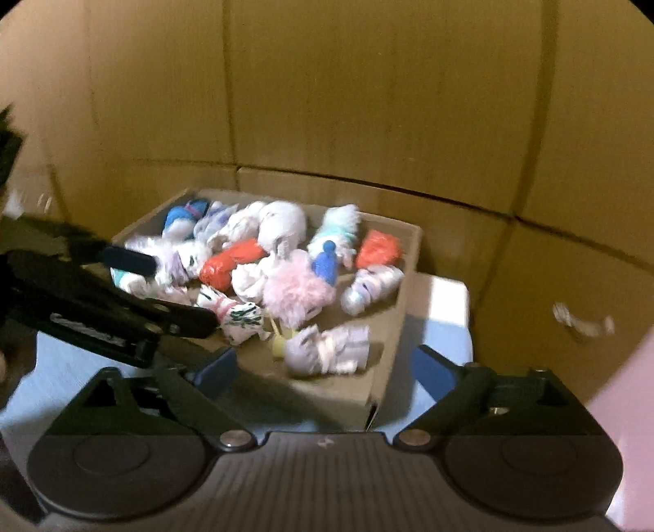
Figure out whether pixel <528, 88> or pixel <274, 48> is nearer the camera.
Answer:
Pixel <528, 88>
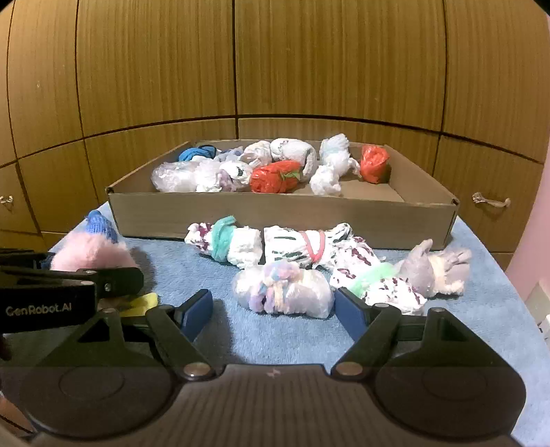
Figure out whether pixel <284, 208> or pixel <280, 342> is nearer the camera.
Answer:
Pixel <280, 342>
